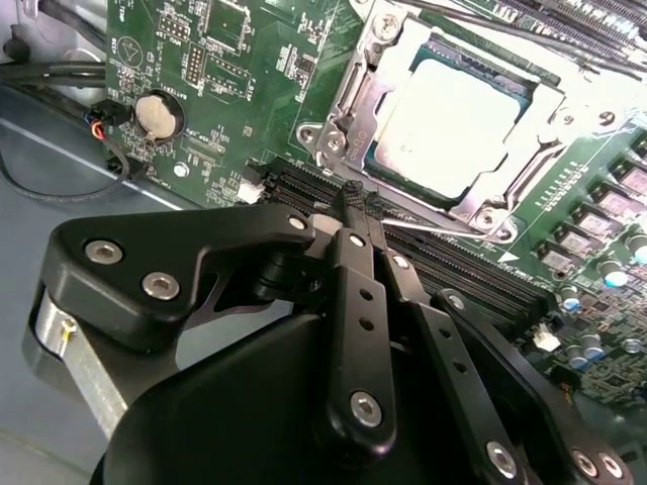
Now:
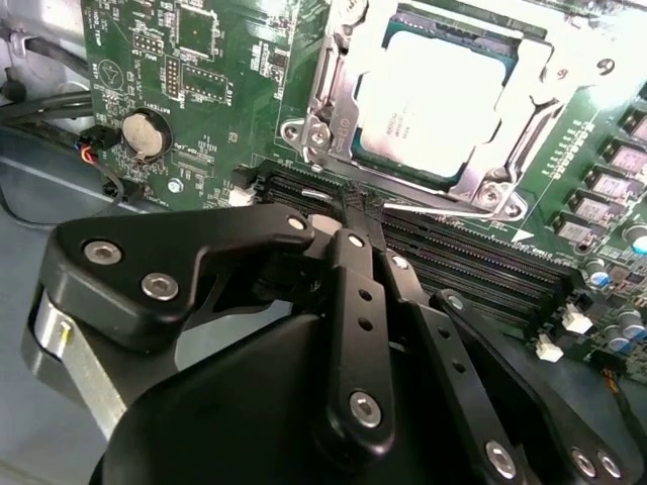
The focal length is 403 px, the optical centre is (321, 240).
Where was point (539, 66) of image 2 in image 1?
[550, 110]
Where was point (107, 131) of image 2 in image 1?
[118, 108]
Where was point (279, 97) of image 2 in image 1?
[300, 100]
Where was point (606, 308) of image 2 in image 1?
[571, 330]
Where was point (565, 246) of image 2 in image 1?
[545, 271]
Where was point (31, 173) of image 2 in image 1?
[31, 138]
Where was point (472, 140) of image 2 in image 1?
[478, 168]
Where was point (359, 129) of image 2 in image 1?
[375, 142]
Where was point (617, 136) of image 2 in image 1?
[606, 181]
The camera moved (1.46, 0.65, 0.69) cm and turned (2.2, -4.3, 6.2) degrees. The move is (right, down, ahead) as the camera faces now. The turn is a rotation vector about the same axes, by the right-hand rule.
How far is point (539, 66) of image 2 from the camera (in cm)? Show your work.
Same point in image 1: (550, 110)
Lens distortion: small
Without the rotation = (550, 110) rotated by (-2.2, 4.3, -6.2) degrees = (573, 95)
Disparity in x = 573 - 539 = 34 px
Pixels from centre = 573 - 321 = 252 px
Depth = (focal length * move right - pixels from centre * move ahead) / disparity = (403 * 1.46 - 252 * 0.69) / 34 = (588.38 - 173.88) / 34 = 414.5 / 34 = 12.2 cm
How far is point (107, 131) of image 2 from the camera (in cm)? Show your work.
Same point in image 1: (118, 108)
Lens distortion: small
Without the rotation = (118, 108) rotated by (-2.2, 4.3, -6.2) degrees = (145, 149)
Disparity in x = 145 - 107 = 38 px
Pixels from centre = 145 - 321 = -176 px
Depth = (focal length * move right - pixels from centre * move ahead) / disparity = (403 * 1.46 - (-176) * 0.69) / 38 = (588.38 - (-121.44)) / 38 = 709.82 / 38 = 18.7 cm
